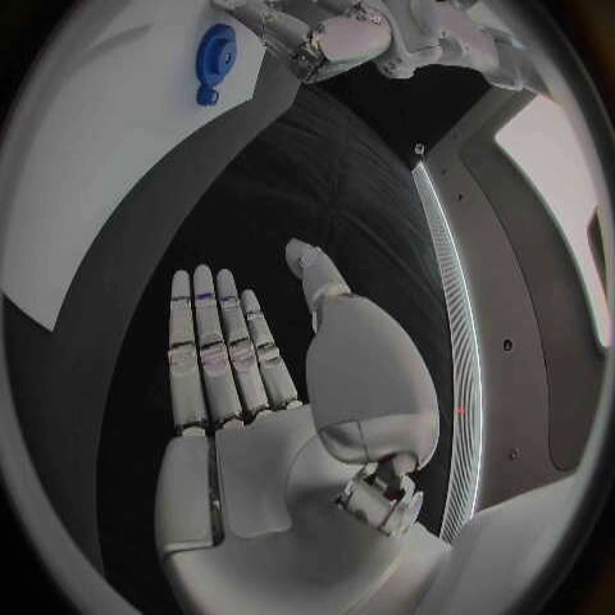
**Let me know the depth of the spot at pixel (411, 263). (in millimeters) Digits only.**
1286

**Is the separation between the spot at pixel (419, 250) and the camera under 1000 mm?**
No

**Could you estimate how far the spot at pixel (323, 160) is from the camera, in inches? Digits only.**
43.0

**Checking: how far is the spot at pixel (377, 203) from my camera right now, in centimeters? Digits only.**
128.3

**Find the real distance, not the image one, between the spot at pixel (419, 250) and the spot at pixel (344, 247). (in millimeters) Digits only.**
1110

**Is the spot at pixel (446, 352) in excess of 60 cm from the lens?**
Yes

